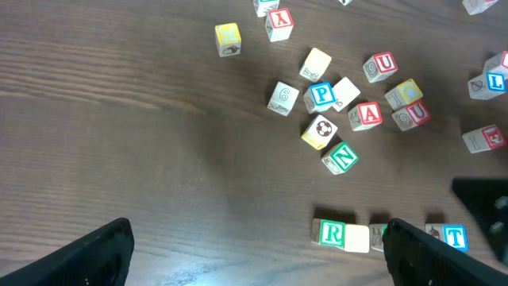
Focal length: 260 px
In image terms, is the green-lettered stray cube located at <339, 159> left of the end effector? (yes/no)
no
Q: in the gripper's frame, how should the end effector translate to align with the pale yellow-faced cube located at <228, 39> (inches)?
left: 1.4 inches; up: 1.8 inches
The pale yellow-faced cube located at <228, 39> — how far ahead of the fingertips along the approach axis (inches)?
11.6 inches
